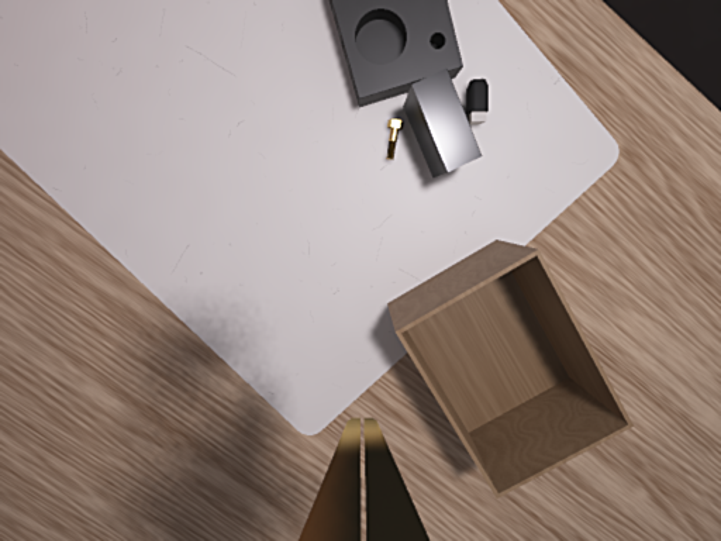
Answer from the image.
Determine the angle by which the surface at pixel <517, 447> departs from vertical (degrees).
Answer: 0
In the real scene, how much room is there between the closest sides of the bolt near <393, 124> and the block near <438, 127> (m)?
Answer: 0.006
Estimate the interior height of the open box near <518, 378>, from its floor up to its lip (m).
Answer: 0.092
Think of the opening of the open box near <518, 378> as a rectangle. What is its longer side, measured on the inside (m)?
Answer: 0.155
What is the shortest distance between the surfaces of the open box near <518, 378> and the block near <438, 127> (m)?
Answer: 0.078
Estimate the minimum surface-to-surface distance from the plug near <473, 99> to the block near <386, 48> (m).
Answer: 0.012
